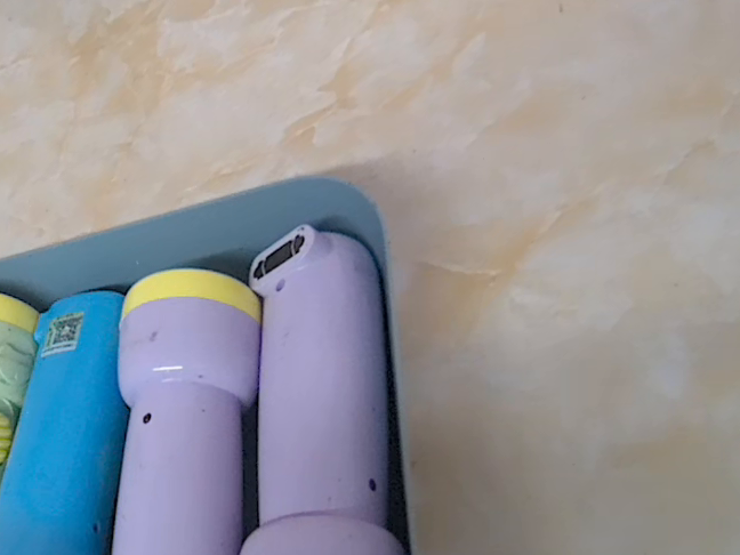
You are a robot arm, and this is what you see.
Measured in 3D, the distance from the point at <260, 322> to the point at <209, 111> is 0.13 metres.
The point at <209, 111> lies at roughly 0.34 metres from the camera.
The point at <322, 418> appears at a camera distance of 0.21 metres.
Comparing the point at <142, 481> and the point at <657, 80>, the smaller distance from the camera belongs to the point at <142, 481>.
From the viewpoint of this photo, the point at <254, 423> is 0.23 metres away.
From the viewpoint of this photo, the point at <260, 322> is 0.23 metres away.
